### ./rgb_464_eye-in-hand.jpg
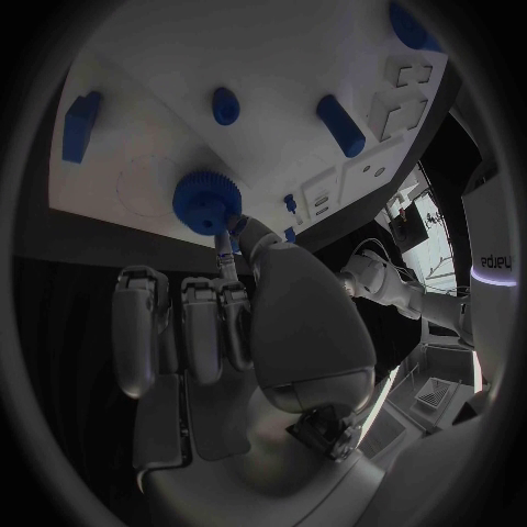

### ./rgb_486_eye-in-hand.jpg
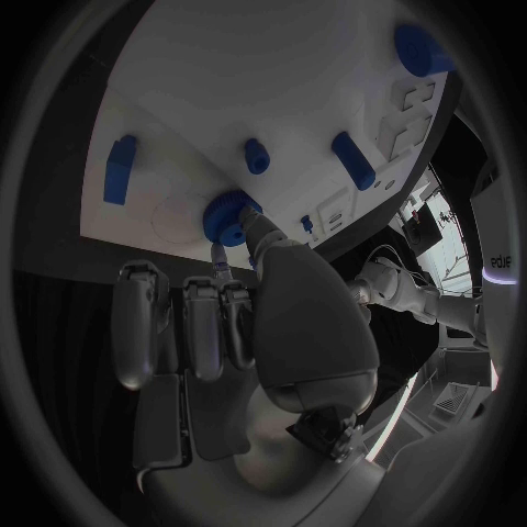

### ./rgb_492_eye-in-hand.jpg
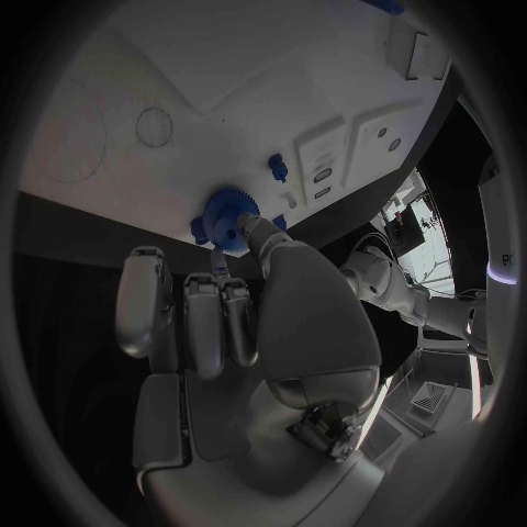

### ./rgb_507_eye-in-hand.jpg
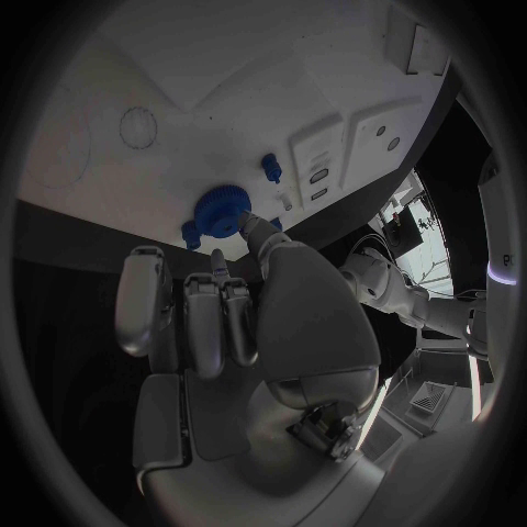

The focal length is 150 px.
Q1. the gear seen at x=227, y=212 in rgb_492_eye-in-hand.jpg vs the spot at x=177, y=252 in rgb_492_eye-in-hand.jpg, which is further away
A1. spot at x=177, y=252 in rgb_492_eye-in-hand.jpg

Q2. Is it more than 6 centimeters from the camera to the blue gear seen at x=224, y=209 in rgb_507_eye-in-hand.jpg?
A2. yes

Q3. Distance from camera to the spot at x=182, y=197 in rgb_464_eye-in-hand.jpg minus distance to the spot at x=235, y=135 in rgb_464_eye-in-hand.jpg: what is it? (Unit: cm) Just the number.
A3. 2.1

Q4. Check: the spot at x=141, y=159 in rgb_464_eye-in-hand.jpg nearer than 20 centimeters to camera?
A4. yes

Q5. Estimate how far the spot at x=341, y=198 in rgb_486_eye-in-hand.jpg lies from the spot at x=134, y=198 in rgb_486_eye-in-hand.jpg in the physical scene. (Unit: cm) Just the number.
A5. 23.2

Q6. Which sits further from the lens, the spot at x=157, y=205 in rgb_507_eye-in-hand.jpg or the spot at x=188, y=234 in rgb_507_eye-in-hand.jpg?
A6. spot at x=188, y=234 in rgb_507_eye-in-hand.jpg

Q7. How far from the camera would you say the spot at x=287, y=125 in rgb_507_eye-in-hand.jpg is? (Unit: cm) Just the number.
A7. 9.4

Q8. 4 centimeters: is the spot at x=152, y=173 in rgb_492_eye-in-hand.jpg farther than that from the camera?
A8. yes

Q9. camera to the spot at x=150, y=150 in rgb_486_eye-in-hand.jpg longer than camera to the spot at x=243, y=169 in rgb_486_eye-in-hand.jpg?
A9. no

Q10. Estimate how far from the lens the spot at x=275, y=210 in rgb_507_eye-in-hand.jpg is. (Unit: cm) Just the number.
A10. 20.2

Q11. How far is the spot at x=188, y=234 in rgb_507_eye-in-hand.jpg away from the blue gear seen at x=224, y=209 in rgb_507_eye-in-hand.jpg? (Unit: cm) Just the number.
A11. 4.6

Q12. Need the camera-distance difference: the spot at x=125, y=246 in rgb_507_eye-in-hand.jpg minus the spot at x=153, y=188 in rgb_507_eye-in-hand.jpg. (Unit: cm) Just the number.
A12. 3.5

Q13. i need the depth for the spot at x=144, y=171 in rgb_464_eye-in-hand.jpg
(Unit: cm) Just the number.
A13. 8.3

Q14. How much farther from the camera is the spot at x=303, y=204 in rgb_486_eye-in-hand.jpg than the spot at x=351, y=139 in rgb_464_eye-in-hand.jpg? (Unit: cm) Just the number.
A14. 11.3

